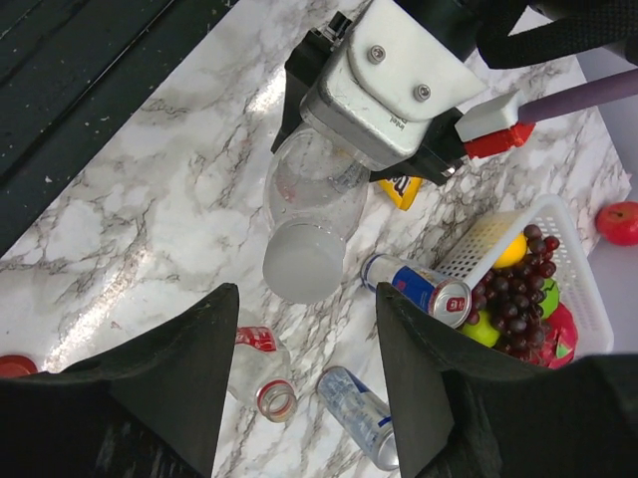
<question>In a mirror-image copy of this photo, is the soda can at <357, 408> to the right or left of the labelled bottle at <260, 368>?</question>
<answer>left</answer>
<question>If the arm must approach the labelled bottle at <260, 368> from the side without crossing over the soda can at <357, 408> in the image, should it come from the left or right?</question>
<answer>left</answer>
